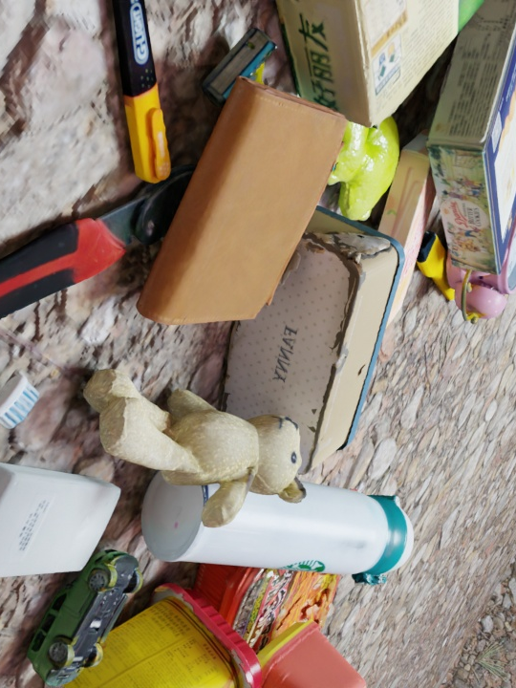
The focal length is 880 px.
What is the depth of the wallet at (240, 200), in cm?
47.7
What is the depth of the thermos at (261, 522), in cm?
63.6
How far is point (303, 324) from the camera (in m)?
0.56
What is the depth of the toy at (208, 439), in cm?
51.6
